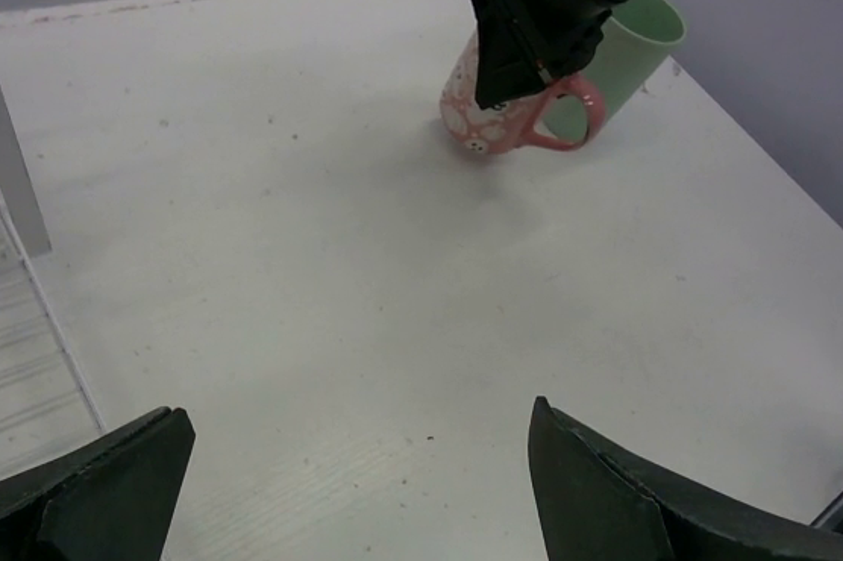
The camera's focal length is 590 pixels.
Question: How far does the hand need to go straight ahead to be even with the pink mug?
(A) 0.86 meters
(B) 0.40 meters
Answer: B

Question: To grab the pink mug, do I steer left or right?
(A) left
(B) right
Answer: B

